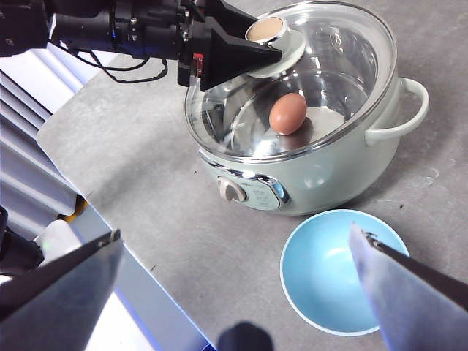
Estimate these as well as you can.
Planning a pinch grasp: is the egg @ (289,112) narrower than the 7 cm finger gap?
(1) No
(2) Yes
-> (2)
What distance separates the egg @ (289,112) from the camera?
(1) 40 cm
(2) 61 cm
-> (1)
